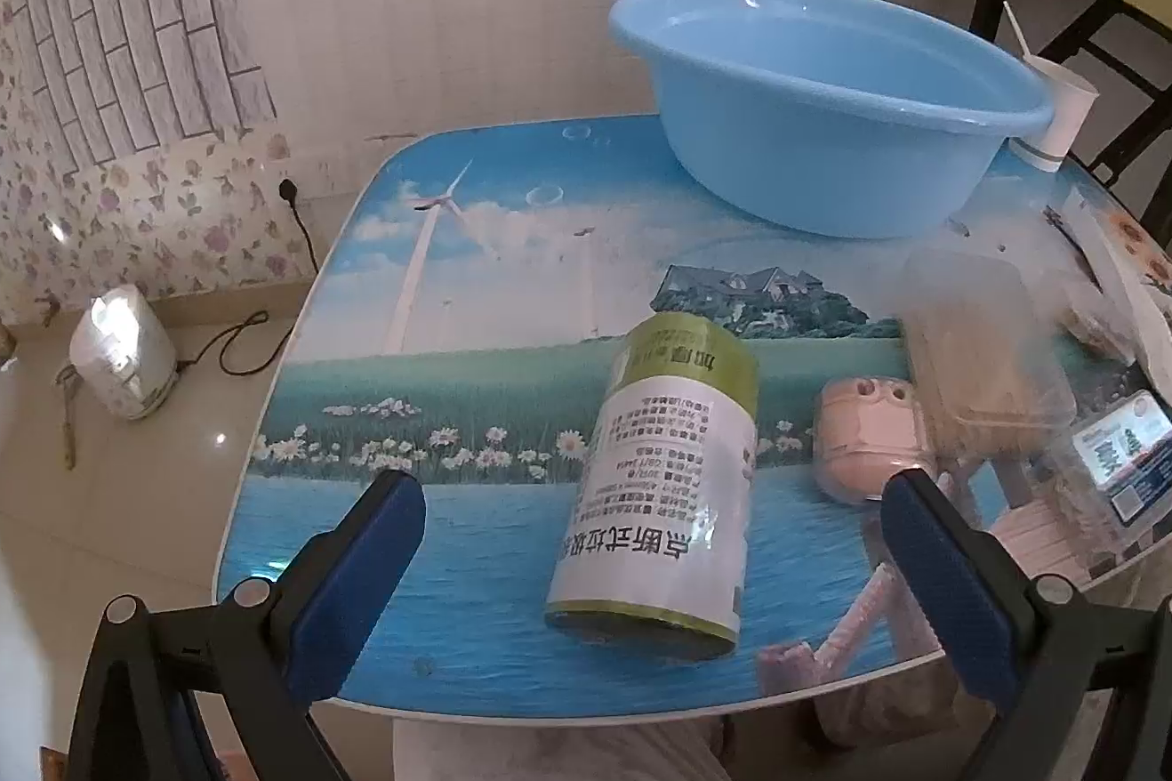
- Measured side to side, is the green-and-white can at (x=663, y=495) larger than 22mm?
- yes
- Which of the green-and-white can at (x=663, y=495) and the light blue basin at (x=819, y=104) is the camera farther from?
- the light blue basin
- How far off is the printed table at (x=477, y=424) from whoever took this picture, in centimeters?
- 19.1cm
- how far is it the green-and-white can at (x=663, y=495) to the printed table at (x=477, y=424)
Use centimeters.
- 9.6cm
